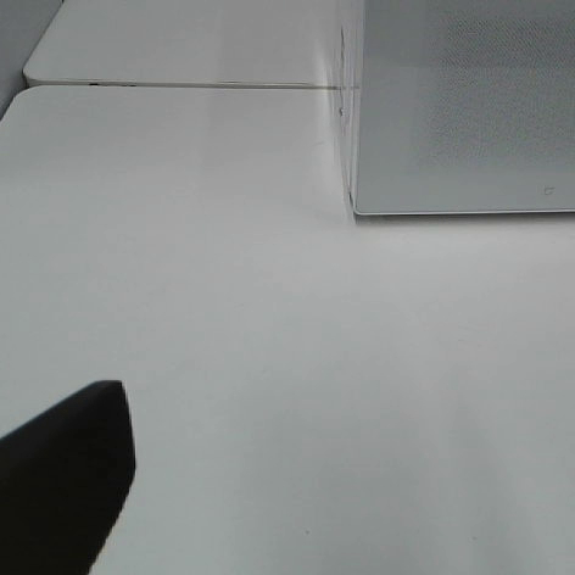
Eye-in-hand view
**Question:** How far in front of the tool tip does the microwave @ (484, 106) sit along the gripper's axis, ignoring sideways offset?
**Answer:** 0.369 meters ahead.

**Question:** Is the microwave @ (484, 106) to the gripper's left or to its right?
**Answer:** Right for the microwave @ (484, 106).

